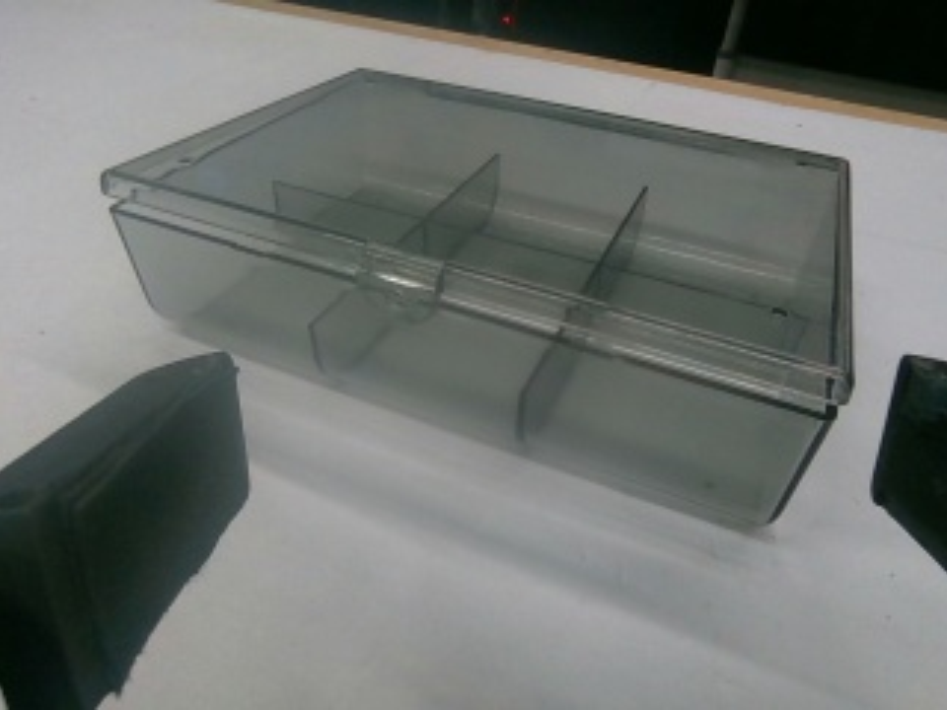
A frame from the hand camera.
From the image, the width of the box at column 460, row 211 is estimated at 179 millimeters.
